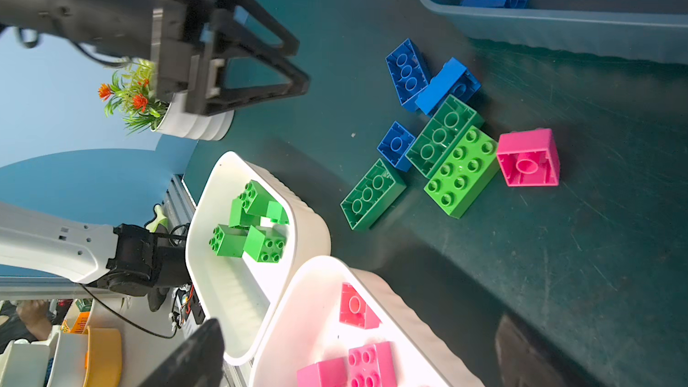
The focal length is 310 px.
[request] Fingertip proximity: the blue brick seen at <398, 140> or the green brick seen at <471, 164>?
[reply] the green brick
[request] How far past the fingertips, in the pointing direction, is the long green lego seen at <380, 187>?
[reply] approximately 183 millimeters
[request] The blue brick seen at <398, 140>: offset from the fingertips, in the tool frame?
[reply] right: 46 millimeters / down: 29 millimeters / forward: 205 millimeters
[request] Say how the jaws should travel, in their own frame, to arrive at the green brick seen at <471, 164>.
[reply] right: 93 millimeters / down: 23 millimeters / forward: 145 millimeters
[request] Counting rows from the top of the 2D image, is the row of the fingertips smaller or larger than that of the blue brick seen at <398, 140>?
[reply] larger
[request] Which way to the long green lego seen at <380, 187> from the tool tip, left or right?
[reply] right
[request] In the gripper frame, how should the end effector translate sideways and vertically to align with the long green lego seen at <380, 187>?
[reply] right: 28 millimeters / down: 65 millimeters
